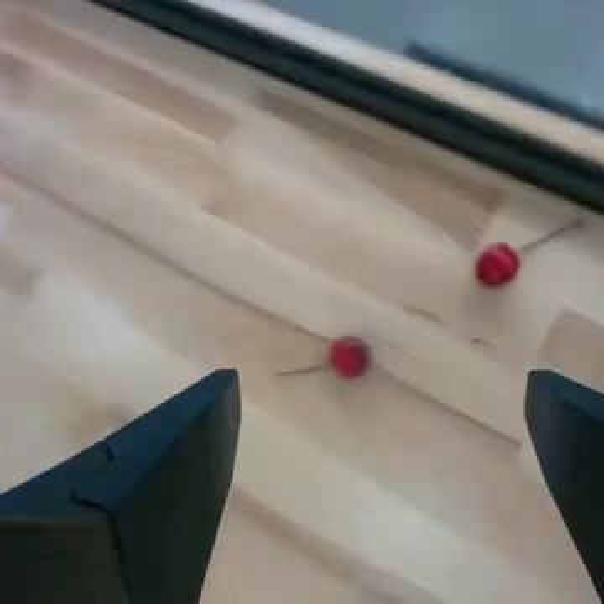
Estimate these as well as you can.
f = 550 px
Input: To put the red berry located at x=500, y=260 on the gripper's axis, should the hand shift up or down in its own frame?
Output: Down.
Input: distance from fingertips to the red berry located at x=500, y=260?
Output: 19.2 centimetres.
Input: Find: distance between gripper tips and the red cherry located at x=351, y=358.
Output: 18.5 centimetres.
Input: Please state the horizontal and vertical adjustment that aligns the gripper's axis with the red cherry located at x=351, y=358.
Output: Left: 0.8 centimetres, then down: 7.7 centimetres.
